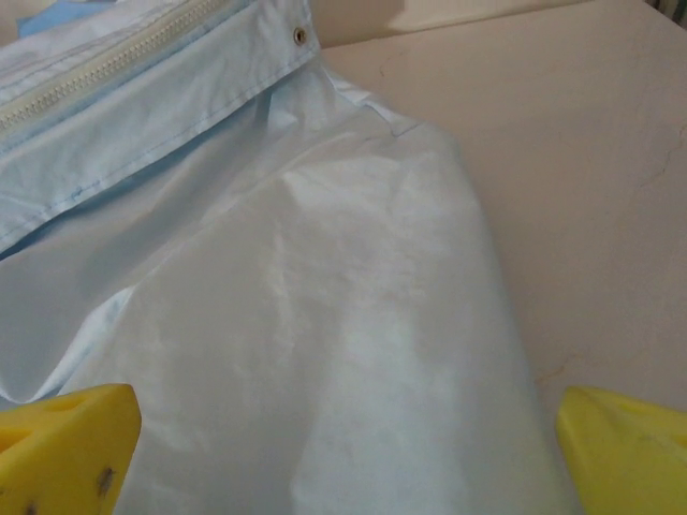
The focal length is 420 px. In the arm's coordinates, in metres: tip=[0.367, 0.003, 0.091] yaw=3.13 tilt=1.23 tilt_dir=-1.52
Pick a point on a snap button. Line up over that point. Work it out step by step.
Snap button: pixel (298, 34)
Spot straight below the gripper: (381, 499)
Offset right in the image ≈ -0.038 m
Offset up in the image ≈ 0.280 m
Image right, in the arm's axes = (cos(yaw), sin(yaw)) = (cos(3.13), sin(3.13)) = (-1.000, 0.012)
Image up, in the arm's axes = (-sin(yaw), cos(yaw)) = (-0.012, -1.000)
Move = offset right × image right + offset up × image up = -0.038 × (-1.000, 0.012) + 0.280 × (-0.012, -1.000) = (0.035, -0.280) m
New position = tip + move = (0.367, 0.003) + (0.035, -0.280) = (0.402, -0.277) m
Length of the move = √(0.035² + (-0.280)²) = 0.282 m
Lined up before the move (within 0.02 m)? 0.282 ≥ 0.02, so no
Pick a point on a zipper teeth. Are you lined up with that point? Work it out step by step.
Zipper teeth: pixel (29, 107)
Spot straight below the gripper: (381, 499)
Offset right in the image ≈ -0.168 m
Offset up in the image ≈ 0.166 m
Image right, in the arm's axes = (cos(yaw), sin(yaw)) = (cos(3.13), sin(3.13)) = (-1.000, 0.012)
Image up, in the arm's axes = (-sin(yaw), cos(yaw)) = (-0.012, -1.000)
Move = offset right × image right + offset up × image up = -0.168 × (-1.000, 0.012) + 0.166 × (-0.012, -1.000) = (0.166, -0.168) m
New position = tip + move = (0.367, 0.003) + (0.166, -0.168) = (0.533, -0.165) m
Length of the move = √(0.166² + (-0.168)²) = 0.236 m
Lined up (within 0.02 m)? 0.236 ≥ 0.02, so no
